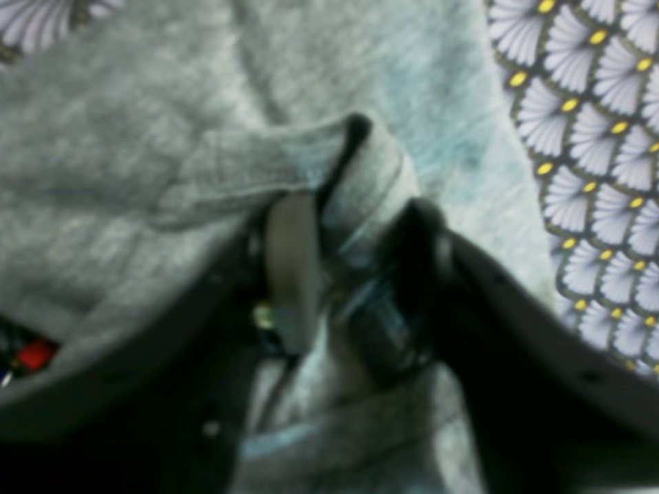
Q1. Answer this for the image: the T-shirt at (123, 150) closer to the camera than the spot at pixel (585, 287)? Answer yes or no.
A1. Yes

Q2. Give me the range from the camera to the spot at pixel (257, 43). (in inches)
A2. 3.7 in

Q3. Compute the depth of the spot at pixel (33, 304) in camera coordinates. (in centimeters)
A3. 9.1 cm

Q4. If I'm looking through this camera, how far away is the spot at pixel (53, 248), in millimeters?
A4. 88 mm

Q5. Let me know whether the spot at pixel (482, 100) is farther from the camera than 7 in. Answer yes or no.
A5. No

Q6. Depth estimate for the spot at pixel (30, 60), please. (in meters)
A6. 0.091 m

